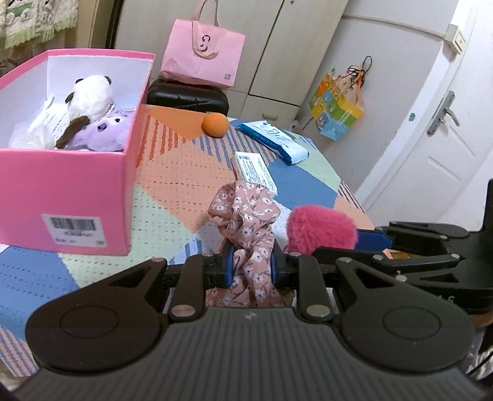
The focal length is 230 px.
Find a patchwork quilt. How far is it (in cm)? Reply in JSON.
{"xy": [173, 191], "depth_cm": 25.3}
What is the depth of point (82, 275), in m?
0.143
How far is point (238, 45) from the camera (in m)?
0.832
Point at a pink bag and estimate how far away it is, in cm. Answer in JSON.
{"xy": [203, 55], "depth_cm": 80.4}
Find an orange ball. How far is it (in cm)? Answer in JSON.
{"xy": [215, 124], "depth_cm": 36.1}
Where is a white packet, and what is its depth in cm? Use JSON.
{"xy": [254, 168], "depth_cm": 30.7}
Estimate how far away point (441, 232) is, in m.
0.153
